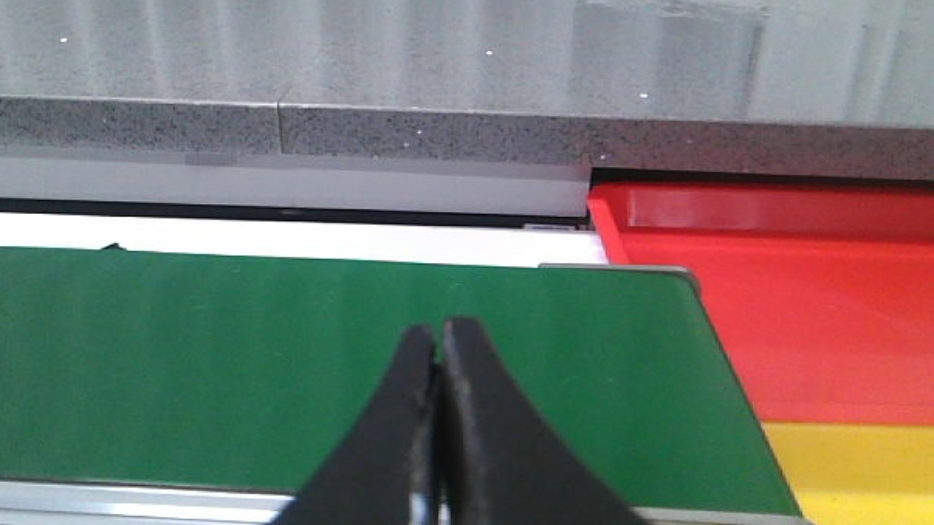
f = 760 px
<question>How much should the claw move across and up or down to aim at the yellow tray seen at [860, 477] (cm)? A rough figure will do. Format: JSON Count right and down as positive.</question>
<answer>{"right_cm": 18, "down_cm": 17}</answer>
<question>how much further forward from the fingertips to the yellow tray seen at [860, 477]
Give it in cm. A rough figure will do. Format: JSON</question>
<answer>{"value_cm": 17}</answer>
